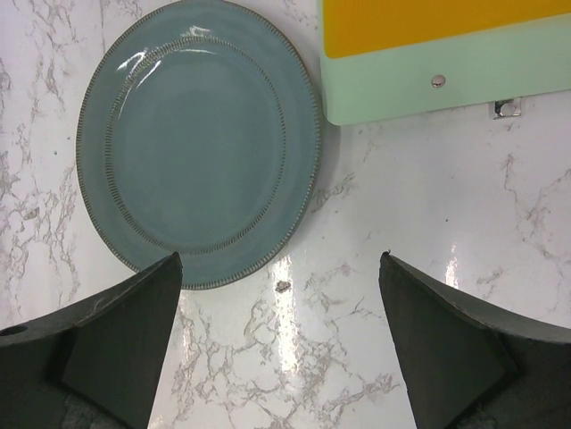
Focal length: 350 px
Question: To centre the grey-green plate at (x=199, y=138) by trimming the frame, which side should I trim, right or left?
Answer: Right.

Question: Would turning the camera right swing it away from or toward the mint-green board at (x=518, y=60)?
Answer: Toward.

